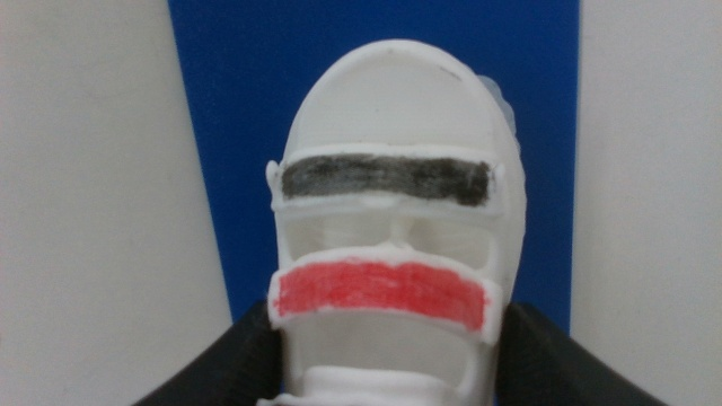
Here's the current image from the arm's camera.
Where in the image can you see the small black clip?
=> I can't tell, because I don't see any small black clip.
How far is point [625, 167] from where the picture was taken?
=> It's roughly 141 mm from the lens.
